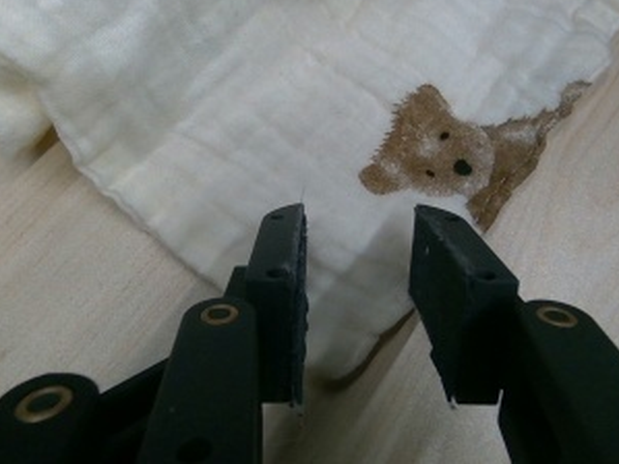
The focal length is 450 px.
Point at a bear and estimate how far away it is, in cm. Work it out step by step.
Position in the image: (444, 156)
Opposite edges: (410, 94), (531, 171)
Apparent size = sqrt((531 - 410)**2 + (171 - 94)**2) = 143 px
True size ~ 4.1 cm
Depth = focal length * true size / apparent size = 450 * 4.1 / 143 = 12.9 cm
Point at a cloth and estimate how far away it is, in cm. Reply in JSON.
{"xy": [218, 79], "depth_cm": 13.1}
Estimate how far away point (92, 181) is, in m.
0.118
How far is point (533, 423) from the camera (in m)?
0.061
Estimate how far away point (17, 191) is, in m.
0.117
